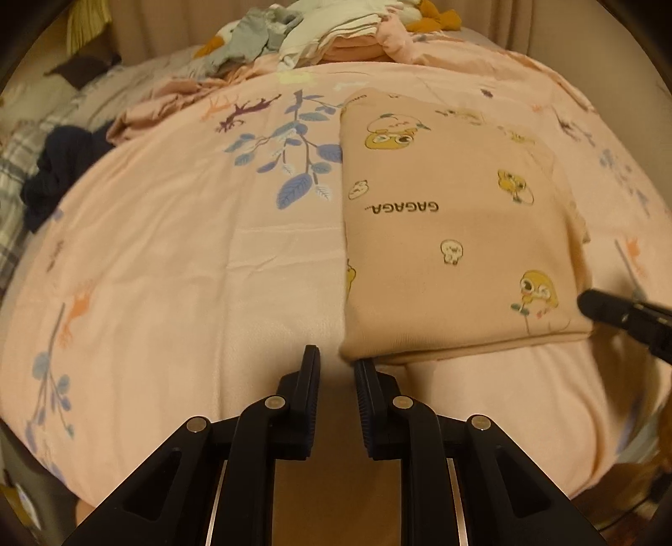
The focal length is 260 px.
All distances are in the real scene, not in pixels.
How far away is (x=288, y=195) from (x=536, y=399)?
20.9 cm

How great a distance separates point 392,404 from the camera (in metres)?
0.076

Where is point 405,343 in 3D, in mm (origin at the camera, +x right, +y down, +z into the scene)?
(30, 24, 105)

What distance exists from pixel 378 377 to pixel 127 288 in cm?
19.2

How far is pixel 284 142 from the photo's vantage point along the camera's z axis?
23.1 cm

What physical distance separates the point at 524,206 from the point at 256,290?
0.170 meters

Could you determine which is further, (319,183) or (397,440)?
(319,183)

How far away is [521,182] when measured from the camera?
12.8cm

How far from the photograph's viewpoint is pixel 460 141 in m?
0.145

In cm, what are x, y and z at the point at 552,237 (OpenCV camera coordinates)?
(13.6, -3.1, 11.6)

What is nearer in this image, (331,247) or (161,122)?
(331,247)

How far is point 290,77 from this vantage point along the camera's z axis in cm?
34.2

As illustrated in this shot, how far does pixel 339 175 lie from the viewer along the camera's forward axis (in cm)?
19.0

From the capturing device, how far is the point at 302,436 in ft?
0.220

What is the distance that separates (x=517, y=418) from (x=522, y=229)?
10.4cm

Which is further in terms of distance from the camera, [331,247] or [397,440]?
[331,247]

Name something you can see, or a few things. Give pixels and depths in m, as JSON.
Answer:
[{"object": "folded garment", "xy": [454, 234], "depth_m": 0.117}, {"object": "pink bedspread", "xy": [167, 261], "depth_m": 0.159}]

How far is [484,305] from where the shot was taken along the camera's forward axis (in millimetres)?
105
